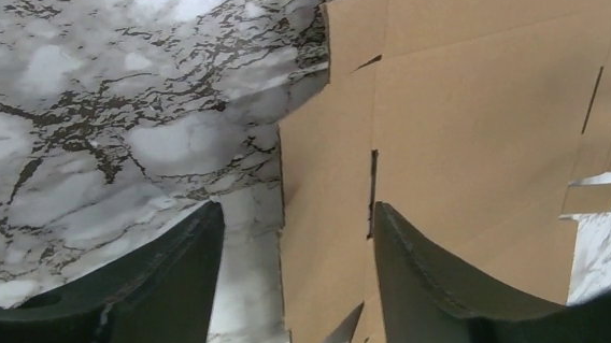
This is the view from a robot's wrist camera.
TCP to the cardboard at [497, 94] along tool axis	0.10 metres
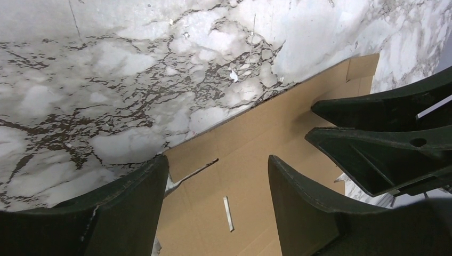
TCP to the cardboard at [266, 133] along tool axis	0.05 metres
